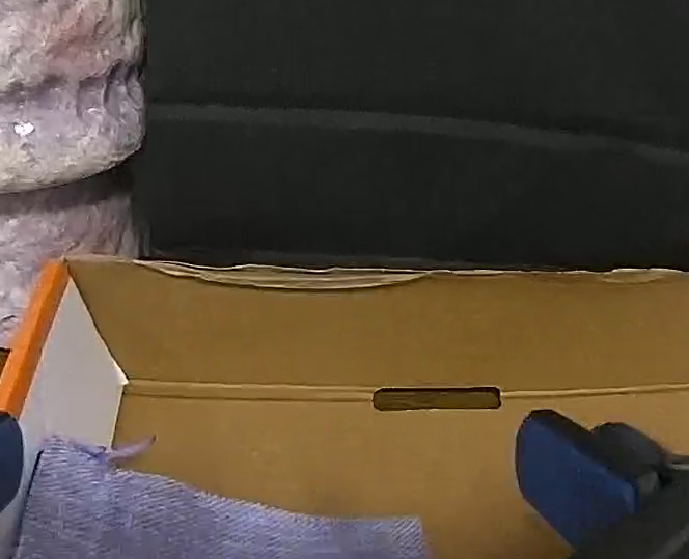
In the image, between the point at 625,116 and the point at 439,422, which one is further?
the point at 439,422

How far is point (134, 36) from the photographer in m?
0.29

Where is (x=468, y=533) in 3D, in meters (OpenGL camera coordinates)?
(0.048, -0.097, -0.283)

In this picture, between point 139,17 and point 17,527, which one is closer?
point 17,527

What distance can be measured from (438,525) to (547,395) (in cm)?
9.4

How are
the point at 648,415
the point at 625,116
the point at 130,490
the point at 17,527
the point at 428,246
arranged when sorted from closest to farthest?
the point at 17,527 → the point at 130,490 → the point at 625,116 → the point at 428,246 → the point at 648,415

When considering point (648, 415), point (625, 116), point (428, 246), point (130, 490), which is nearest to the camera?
point (130, 490)

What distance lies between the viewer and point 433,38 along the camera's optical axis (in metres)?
0.28

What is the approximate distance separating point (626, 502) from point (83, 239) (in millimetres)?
274

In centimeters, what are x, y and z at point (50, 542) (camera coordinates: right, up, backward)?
(-8.3, -7.7, -20.3)

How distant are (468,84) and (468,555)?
17.7 cm

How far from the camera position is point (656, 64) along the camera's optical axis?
27.6 cm

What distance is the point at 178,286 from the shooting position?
0.987 ft

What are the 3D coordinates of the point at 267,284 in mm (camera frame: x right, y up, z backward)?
(-30, -2, -304)

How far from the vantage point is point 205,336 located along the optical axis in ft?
1.04

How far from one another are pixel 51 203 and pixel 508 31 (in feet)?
0.65

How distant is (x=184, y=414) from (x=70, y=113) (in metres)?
0.13

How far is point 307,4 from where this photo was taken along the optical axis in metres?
0.27

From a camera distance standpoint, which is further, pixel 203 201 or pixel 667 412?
pixel 667 412

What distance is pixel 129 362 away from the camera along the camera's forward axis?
319 mm

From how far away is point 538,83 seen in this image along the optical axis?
0.932ft

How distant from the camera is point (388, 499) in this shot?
0.29 meters

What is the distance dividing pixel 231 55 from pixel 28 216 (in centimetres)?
11.3
